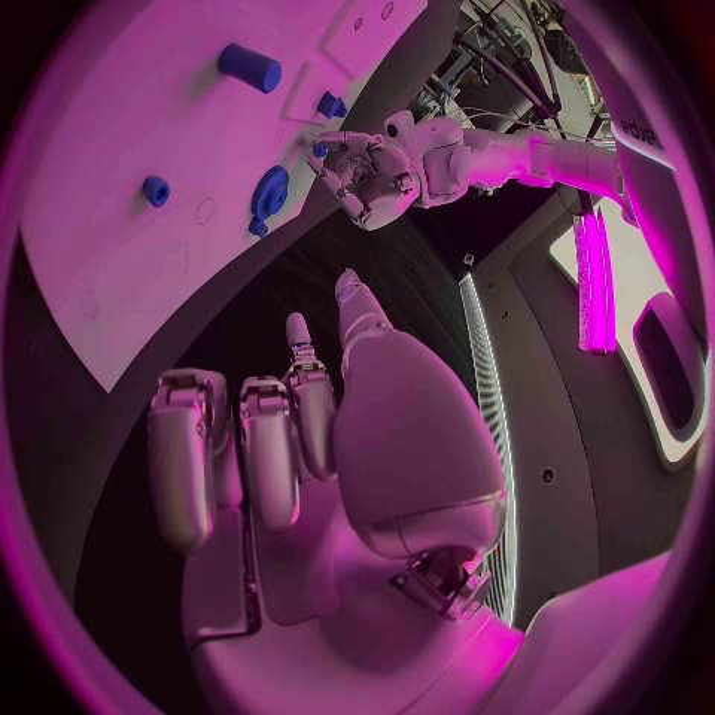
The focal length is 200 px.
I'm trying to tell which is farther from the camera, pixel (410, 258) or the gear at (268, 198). pixel (410, 258)
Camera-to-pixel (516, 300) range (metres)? 1.96 metres
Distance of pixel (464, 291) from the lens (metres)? 2.64 metres
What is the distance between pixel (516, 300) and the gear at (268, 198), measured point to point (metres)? 2.79 metres
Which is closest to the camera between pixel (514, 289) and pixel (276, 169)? pixel (276, 169)
